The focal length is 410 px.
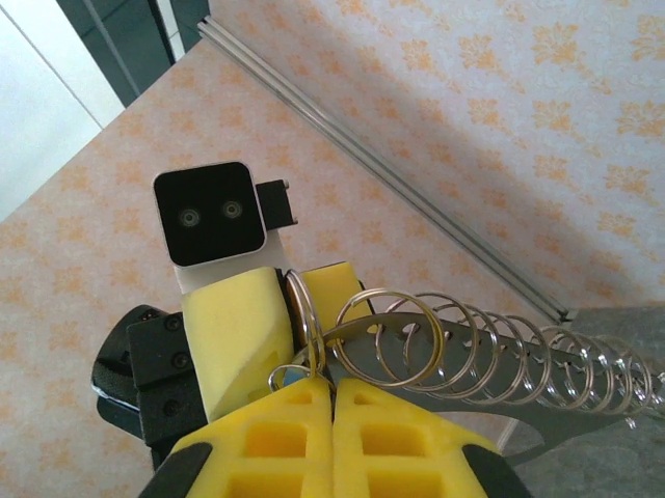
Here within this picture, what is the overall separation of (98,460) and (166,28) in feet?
7.966

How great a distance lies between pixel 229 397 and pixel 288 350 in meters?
0.019

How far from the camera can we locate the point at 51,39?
1.830m

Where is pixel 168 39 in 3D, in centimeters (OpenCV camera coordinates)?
(-102.4, -125.7, 245.7)

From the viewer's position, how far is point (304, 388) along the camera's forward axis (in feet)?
0.273

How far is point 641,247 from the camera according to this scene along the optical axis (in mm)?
572

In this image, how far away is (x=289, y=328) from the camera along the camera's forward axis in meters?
0.089

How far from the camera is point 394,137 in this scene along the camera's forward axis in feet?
2.447

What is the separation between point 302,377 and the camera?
91mm

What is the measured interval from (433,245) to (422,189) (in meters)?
0.117

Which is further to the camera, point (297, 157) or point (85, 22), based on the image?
point (85, 22)

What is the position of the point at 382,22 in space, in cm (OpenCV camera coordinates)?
(6.3, -30.4, 54.8)

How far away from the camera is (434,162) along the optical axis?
730mm

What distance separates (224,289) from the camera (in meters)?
0.094

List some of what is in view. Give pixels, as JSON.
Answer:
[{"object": "keyring", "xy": [301, 311]}]

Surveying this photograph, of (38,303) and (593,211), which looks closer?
(593,211)

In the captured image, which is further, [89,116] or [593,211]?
[89,116]
